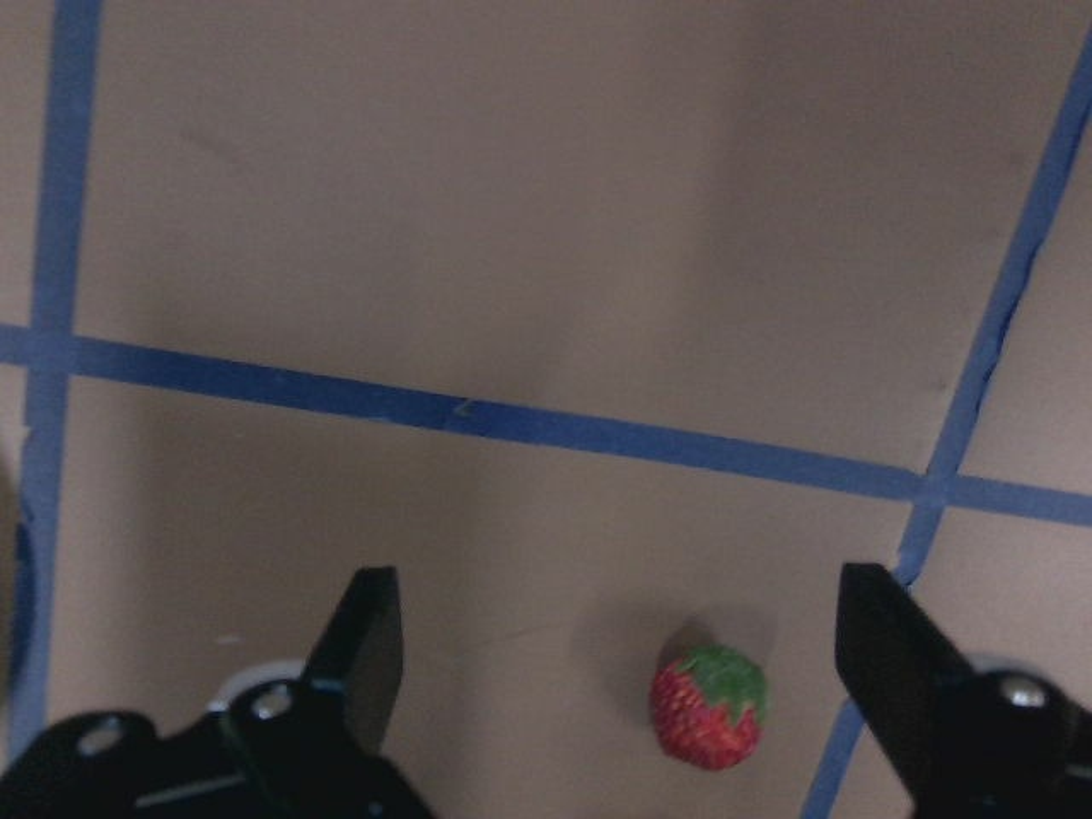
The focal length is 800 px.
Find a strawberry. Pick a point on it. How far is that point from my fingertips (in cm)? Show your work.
Where the fingertips would meet: pixel (616, 599), depth ≈ 15.9 cm
Strawberry: pixel (707, 700), depth ≈ 20.9 cm
Forward = object depth − fingertip depth = 20.9 − 15.9 = 5.0 cm
Right of the fingertips ≈ 2.7 cm
Down from the fingertips ≈ 3.9 cm
Distance = √(forward² + right² + down²) = √(5.0² + 2.7² + 3.9²) = 6.9 cm
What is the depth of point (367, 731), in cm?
12.2
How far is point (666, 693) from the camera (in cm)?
21.6
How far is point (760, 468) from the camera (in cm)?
21.9
